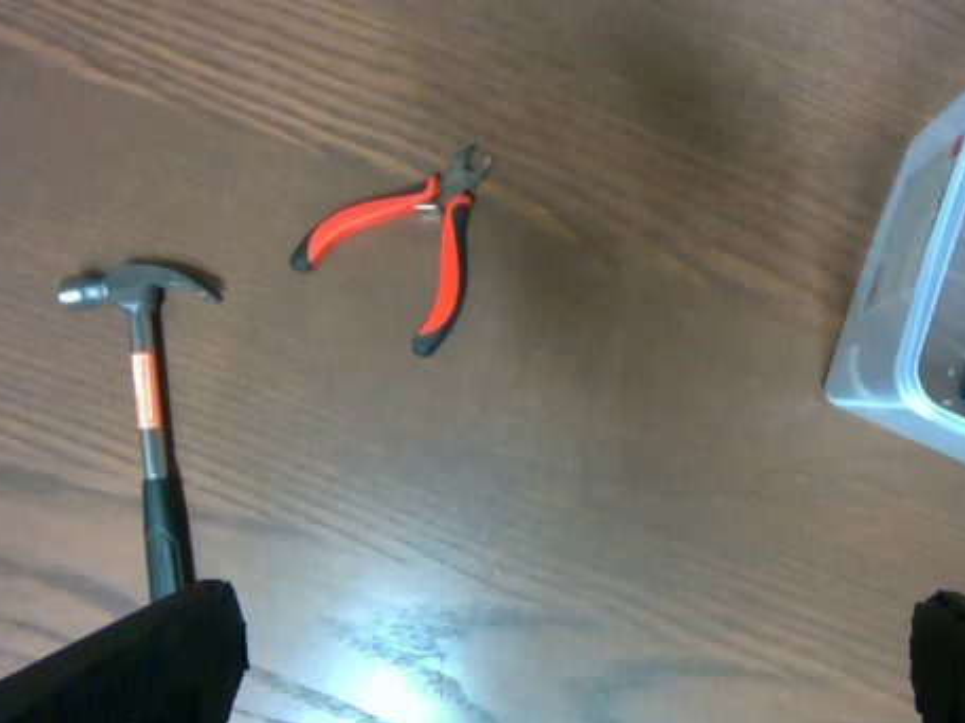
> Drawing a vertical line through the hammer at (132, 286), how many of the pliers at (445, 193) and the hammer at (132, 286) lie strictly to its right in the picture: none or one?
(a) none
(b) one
(b)
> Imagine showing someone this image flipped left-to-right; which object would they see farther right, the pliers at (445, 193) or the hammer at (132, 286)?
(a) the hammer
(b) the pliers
(a)
